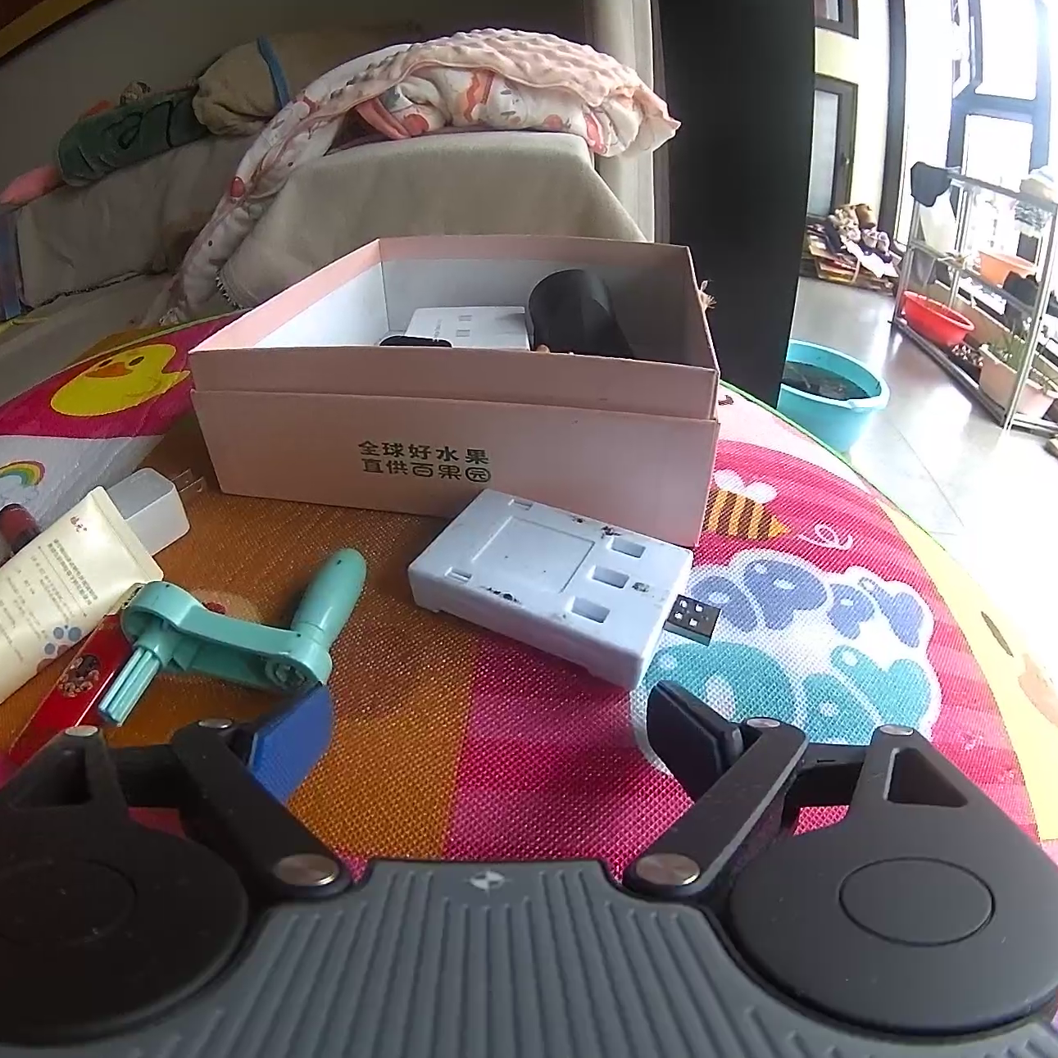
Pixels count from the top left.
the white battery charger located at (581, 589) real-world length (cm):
9.1
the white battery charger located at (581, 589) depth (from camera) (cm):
17.6
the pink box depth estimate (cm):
21.4
